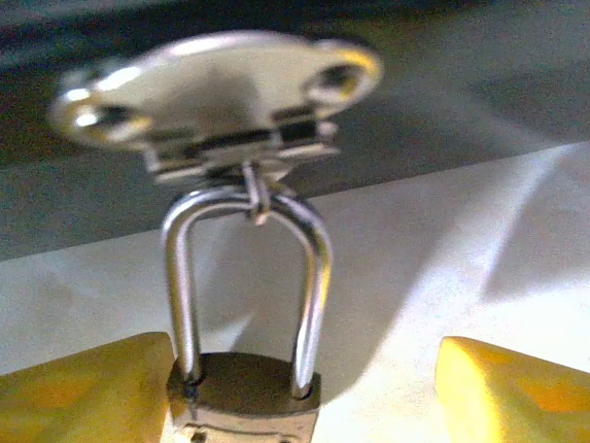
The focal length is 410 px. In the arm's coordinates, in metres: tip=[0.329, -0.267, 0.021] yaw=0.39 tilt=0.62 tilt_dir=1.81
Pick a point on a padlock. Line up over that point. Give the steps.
Padlock: at (237, 402)
Spot straight below the gripper: (305, 355)
Error right in the image ≈ -0.015 m
Error up in the image ≈ -0.009 m
Image right, in the arm's axes = (cos(yaw), sin(yaw)) = (cos(0.39), sin(0.39)) = (0.925, 0.380)
Image up, in the arm's axes = (-sin(yaw), cos(yaw)) = (-0.380, 0.925)
Move = error right × image right + error up × image up = -0.015 × (0.925, 0.380) + (-0.009) × (-0.380, 0.925) = (-0.010, -0.014) m
Goal = tip + move = (0.329, -0.267) + (-0.010, -0.014) = (0.319, -0.281) m
Distance to move = √((-0.010)² + (-0.014)²) = 0.017 m
Lined up to begin with (within 0.02 m)? 0.017 < 0.02, so yes
